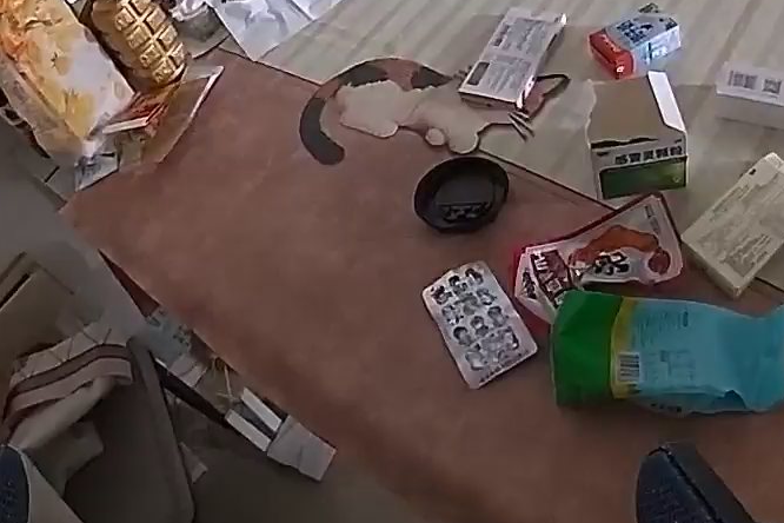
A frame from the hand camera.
Operator: If the cardboard box @ x=635, y=126 were picked up and set down at the black lid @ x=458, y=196, which way would it have moved across the image: left or right?
Robot: Left.
Operator: Is the gripper opening of 60 millimetres wide enough to fit around the black lid?
Robot: No.
